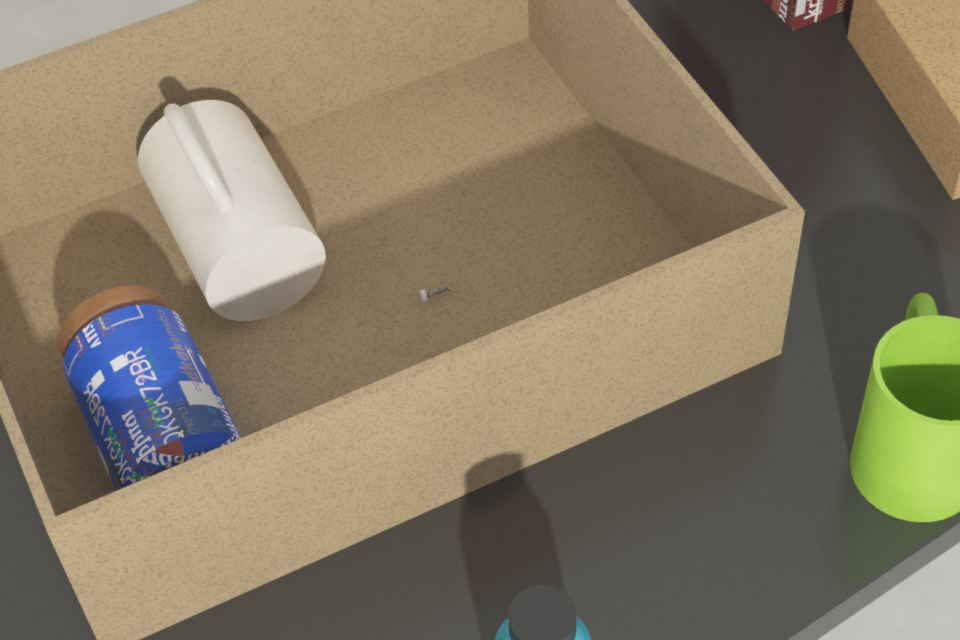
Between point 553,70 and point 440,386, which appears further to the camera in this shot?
point 553,70

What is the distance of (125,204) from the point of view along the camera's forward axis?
3.415 ft

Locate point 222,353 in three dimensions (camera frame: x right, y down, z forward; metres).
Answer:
(-0.146, 0.019, 0.967)

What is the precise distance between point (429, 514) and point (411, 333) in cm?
11.9

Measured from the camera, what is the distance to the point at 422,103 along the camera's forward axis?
108.4 cm

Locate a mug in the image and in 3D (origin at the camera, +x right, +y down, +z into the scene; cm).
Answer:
[902,440], at (20.8, 5.9, 83.8)

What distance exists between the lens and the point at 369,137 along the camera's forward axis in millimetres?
1068

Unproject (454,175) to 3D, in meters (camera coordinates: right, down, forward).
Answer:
(-0.016, -0.089, 1.045)

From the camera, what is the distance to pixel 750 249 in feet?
2.832

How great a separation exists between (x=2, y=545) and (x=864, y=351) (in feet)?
1.578

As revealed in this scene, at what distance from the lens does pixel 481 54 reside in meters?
1.109

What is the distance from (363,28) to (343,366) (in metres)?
0.222

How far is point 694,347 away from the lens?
90.7 cm

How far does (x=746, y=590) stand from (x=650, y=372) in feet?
0.409

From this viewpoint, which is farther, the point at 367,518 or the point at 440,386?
the point at 367,518

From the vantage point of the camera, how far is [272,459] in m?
0.802

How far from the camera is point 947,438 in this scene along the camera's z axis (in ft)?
2.705
